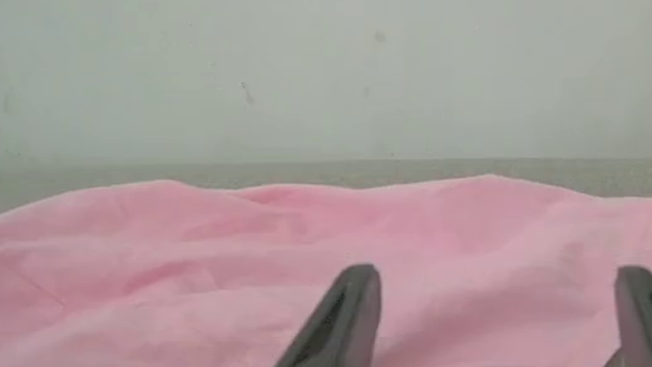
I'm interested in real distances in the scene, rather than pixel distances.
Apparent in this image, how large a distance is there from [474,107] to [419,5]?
98mm

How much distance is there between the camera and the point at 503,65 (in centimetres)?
53.3

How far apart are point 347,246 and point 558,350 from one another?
119 mm

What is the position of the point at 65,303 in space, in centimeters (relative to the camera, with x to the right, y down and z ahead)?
(-10.8, 5.3, 29.8)

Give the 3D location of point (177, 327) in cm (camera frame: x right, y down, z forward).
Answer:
(-5.4, 5.4, 25.1)

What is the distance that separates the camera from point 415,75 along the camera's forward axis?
22.05 inches

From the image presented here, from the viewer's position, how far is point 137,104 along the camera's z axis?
25.58 inches

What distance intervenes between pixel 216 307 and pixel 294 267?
0.159 feet

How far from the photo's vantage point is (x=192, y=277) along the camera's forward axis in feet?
0.969

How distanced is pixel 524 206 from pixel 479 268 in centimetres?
6.2

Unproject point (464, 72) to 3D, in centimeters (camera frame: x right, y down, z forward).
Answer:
(12.0, -10.0, 54.5)

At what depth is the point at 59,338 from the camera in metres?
0.253

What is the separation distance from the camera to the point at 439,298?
0.255m

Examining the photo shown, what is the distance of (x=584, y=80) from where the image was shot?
51.8 cm

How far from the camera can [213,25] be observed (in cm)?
59.0

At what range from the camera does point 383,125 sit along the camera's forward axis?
1.942 feet

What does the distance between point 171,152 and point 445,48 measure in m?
0.290
